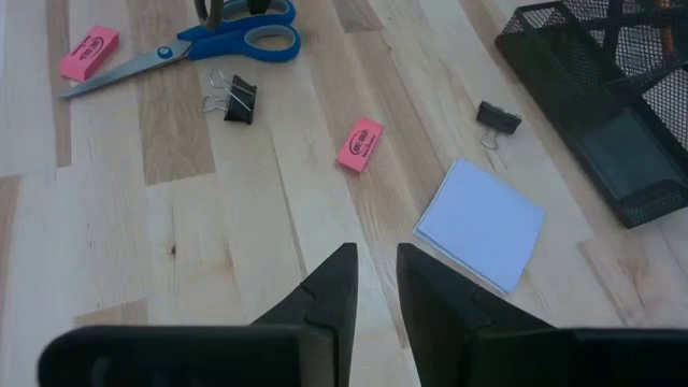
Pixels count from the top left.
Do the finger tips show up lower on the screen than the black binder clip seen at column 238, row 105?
yes

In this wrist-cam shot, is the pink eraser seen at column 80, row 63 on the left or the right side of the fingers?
left

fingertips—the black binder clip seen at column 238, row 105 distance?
19 centimetres

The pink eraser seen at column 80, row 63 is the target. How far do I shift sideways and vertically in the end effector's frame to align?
left 21 centimetres, up 6 centimetres

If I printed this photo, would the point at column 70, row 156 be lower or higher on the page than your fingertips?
higher

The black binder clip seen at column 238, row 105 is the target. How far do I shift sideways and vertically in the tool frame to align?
left 9 centimetres, up 3 centimetres

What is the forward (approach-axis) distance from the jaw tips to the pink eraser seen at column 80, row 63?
18 centimetres

